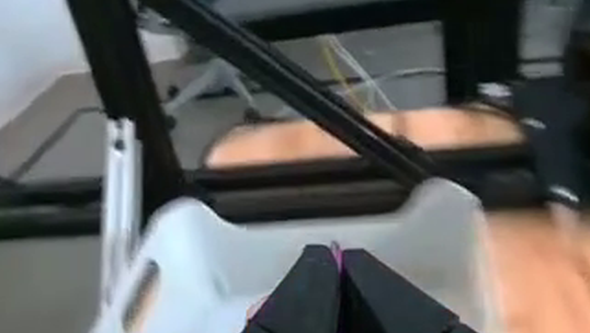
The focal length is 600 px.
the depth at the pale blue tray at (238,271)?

40.4 centimetres

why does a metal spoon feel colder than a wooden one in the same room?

metal conducts heat away from your hand faster than wood does.

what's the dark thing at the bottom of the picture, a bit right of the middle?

the gripper's black fingers

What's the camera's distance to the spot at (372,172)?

48.9 centimetres

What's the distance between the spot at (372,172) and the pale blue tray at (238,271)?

14.8 centimetres

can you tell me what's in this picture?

a blurry view past a black gripper into a white plastic bin, with black metal frame bars, wood-coloured surfaces and some cables on a grey floor behind it.

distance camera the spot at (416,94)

238.5 centimetres

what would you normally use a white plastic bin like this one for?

holding or carrying things

